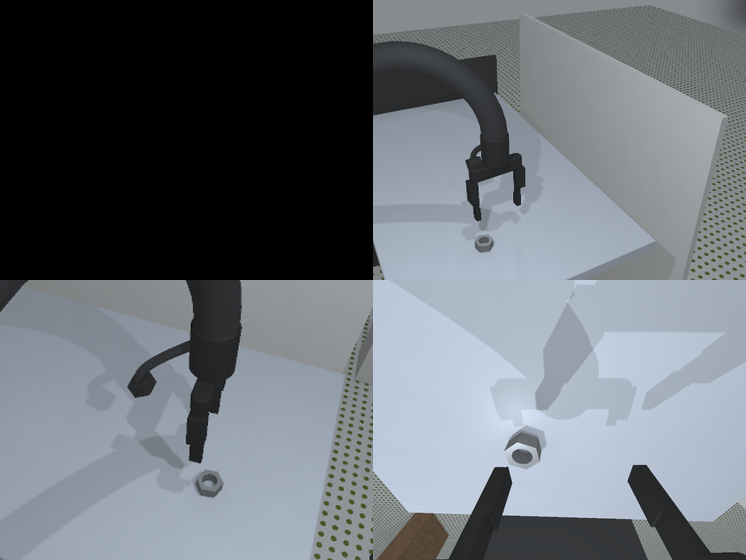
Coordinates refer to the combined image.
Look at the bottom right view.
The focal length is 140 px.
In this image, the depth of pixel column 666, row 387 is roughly 0.147 meters.
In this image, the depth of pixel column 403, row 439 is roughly 0.178 meters.
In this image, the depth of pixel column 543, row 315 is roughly 0.115 meters.
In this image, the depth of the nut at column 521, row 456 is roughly 0.183 meters.
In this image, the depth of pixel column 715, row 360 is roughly 0.134 meters.
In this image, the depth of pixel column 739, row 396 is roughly 0.153 meters.
